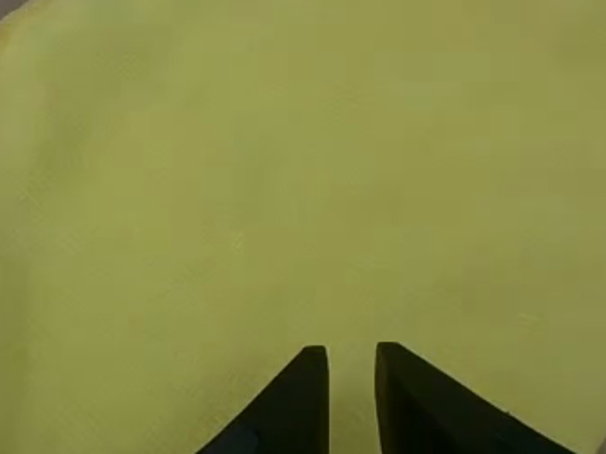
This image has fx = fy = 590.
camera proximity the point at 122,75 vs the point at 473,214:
point at 473,214
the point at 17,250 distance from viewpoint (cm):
14.7
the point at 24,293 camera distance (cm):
14.1
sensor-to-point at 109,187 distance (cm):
15.7
